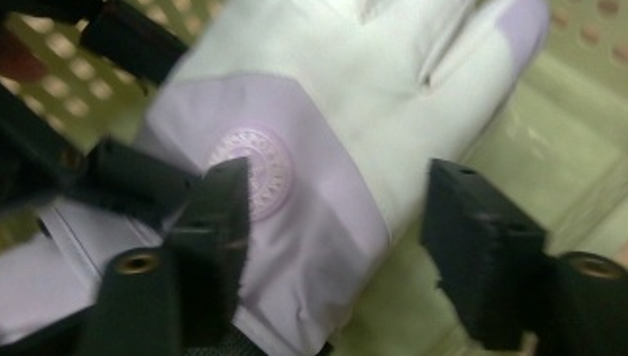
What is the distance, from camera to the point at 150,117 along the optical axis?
0.144 meters

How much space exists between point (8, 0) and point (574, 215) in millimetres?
214

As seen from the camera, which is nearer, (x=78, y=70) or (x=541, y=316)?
(x=541, y=316)

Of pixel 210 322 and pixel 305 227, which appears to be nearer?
pixel 210 322

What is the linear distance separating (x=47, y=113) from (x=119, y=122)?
0.112ft

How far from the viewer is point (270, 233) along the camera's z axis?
0.109 metres

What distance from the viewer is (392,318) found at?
0.164m

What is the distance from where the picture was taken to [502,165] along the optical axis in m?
0.185

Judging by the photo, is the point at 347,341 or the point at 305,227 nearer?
the point at 305,227

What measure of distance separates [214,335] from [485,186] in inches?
2.35

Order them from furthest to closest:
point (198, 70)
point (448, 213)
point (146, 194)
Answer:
1. point (198, 70)
2. point (146, 194)
3. point (448, 213)

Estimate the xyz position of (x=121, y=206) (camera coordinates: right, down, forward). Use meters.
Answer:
(-0.051, 0.007, 0.110)

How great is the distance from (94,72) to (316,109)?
0.148 meters

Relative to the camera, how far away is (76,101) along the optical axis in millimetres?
207

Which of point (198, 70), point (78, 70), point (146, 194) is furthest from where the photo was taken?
point (78, 70)

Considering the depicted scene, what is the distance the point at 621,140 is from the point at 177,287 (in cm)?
19.5

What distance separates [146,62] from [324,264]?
12.3 centimetres

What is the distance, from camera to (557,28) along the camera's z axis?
0.638 feet

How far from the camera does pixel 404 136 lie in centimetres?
11.4

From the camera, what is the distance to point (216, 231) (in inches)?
2.71

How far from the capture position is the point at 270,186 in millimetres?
110

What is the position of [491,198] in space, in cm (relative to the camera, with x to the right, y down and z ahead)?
(3.4, 0.4, 8.1)

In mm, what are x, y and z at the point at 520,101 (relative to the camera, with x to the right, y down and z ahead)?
(95, -35, 198)
